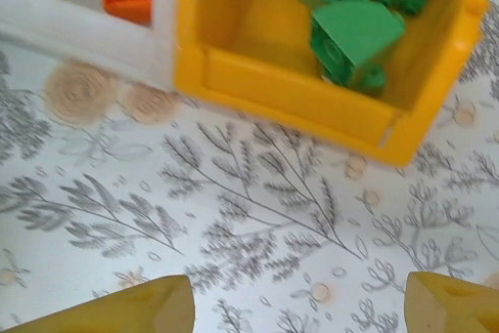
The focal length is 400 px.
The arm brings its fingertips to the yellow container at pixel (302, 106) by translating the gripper 0.3cm right, 0.8cm up and 10.4cm forward.
